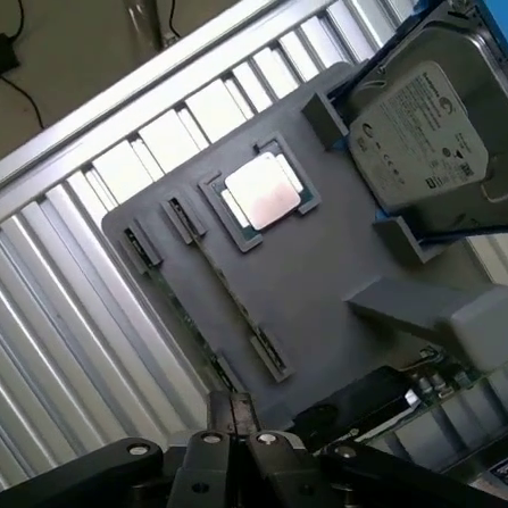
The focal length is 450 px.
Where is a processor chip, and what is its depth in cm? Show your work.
Location: (263, 186)
Edge pixels: (231, 210), (294, 172)
Apparent span = √((294 - 231)² + (210 - 172)²) = 74 px
Actual span ≈ 5.0 cm
Depth = focal length × actual span / apparent span = 450 × 5.0 / 74 = 30.4 cm
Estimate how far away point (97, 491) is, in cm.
9.1
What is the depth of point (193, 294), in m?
0.317
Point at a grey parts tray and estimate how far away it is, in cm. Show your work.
Location: (250, 284)
Edge pixels: (175, 334), (375, 204)
Apparent span = √((375 - 175)² + (334 - 204)²) = 239 px
Actual span ≈ 16.9 cm
Depth = focal length × actual span / apparent span = 450 × 16.9 / 239 = 31.8 cm
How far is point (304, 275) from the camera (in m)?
0.316
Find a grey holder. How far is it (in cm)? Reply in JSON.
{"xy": [482, 324], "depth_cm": 18.0}
